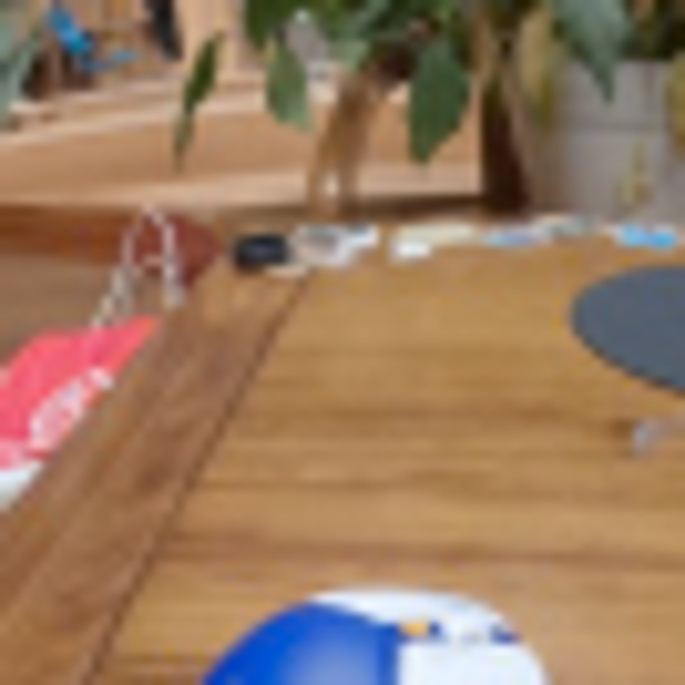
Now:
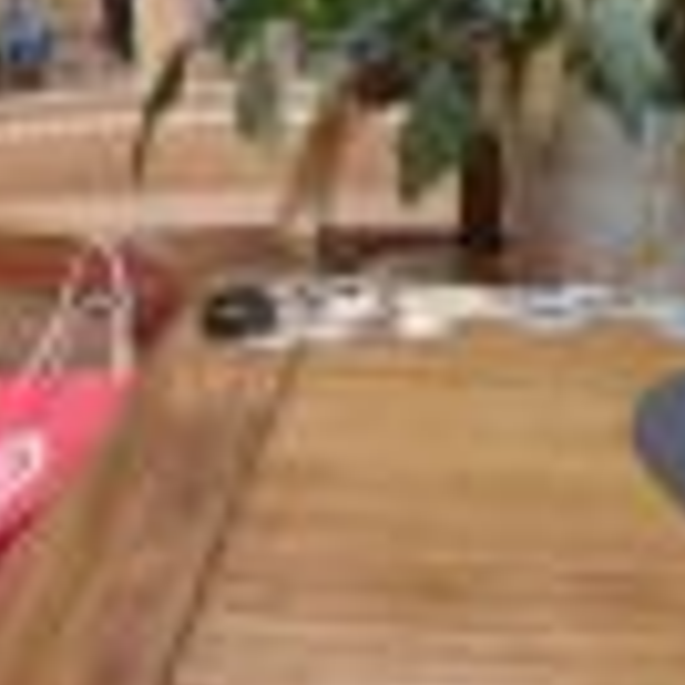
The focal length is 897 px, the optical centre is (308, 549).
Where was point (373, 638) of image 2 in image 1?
[344, 448]
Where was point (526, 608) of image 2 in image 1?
[461, 426]
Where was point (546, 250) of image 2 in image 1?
[552, 200]
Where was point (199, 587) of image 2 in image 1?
[221, 427]
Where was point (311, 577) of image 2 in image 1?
[303, 416]
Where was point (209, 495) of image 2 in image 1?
[232, 373]
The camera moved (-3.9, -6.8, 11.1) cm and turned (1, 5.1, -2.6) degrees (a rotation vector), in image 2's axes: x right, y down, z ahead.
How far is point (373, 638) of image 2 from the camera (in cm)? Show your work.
Same point in image 1: (344, 448)
Lens distortion: small
Corrected for the turn = (344, 448) rotated by (-1, -5.1, 2.6) degrees = (268, 464)
Shift in y = 464 − 638 = -174 px
Pixels from centre = 464 − 549 = -85 px
Depth = (focal length × move down − pixels from centre × move ahead) / shift = (897 × (-6.8) − (-85) × 11.1) / (-174) = (-6099.6 − (-943.5)) / (-174) = -5156.1 / (-174) = 29.6 cm
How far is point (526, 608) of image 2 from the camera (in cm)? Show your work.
Same point in image 1: (461, 426)
Lens distortion: small
Corrected for the turn = (461, 426) rotated by (-1, -5.1, 2.6) degrees = (385, 448)
Shift in y = 448 − 608 = -160 px
Pixels from centre = 448 − 549 = -101 px
Depth = (focal length × move down − pixels from centre × move ahead) / shift = (897 × (-6.8) − (-101) × 11.1) / (-160) = (-6099.6 − (-1121.1)) / (-160) = -4978.5 / (-160) = 31.1 cm
